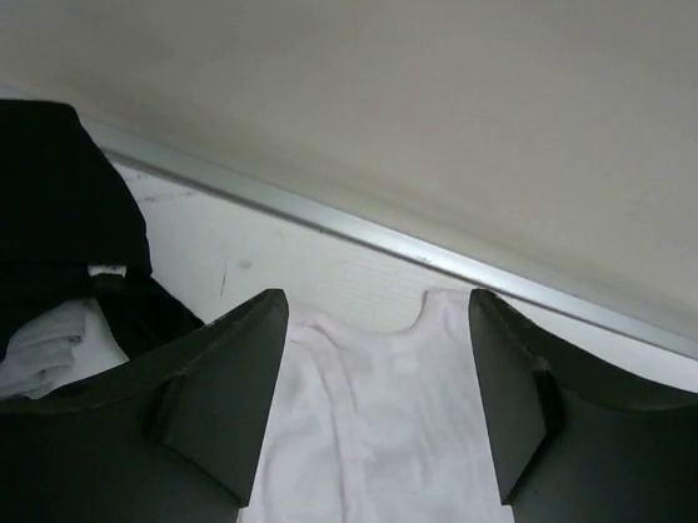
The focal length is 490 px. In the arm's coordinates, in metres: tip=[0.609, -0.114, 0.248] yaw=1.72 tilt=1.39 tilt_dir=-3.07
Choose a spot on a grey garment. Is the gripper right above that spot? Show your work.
Grey garment: pixel (40, 357)
Going straight down, the gripper lands at: (261, 412)
Error right in the picture ≈ -0.130 m
Error up in the picture ≈ 0.017 m
Picture right, in the arm's axes = (cos(yaw), sin(yaw)) = (cos(1.72), sin(1.72)) = (-0.149, 0.989)
Picture up, in the arm's axes = (-sin(yaw), cos(yaw)) = (-0.989, -0.149)
Move = error right · picture right + error up · picture up = -0.130 · (-0.149, 0.989) + 0.017 · (-0.989, -0.149) = (0.003, -0.131) m
New position = tip + move = (0.609, -0.114) + (0.003, -0.131) = (0.612, -0.245) m
Length of the move = √(0.003² + (-0.131)²) = 0.131 m
Lined up (within 0.02 m)? 0.131 ≥ 0.02, so no
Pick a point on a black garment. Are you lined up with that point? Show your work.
Black garment: pixel (70, 217)
Going straight down, the gripper lands at: (261, 412)
Error right in the picture ≈ -0.131 m
Error up in the picture ≈ 0.091 m
Picture right, in the arm's axes = (cos(yaw), sin(yaw)) = (cos(1.72), sin(1.72)) = (-0.149, 0.989)
Picture up, in the arm's axes = (-sin(yaw), cos(yaw)) = (-0.989, -0.149)
Move = error right · picture right + error up · picture up = -0.131 · (-0.149, 0.989) + 0.091 · (-0.989, -0.149) = (-0.070, -0.143) m
New position = tip + move = (0.609, -0.114) + (-0.070, -0.143) = (0.539, -0.257) m
Length of the move = √((-0.070)² + (-0.143)²) = 0.159 m
Lined up (within 0.02 m)? 0.159 ≥ 0.02, so no
